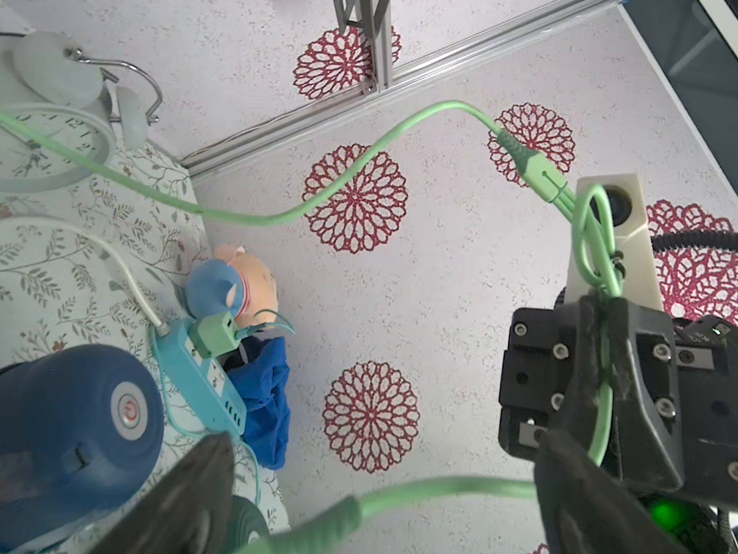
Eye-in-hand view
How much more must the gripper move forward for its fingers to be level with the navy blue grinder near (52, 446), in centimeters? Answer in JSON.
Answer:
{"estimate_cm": 6.0}
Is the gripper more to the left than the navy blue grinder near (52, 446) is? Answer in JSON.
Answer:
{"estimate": false}
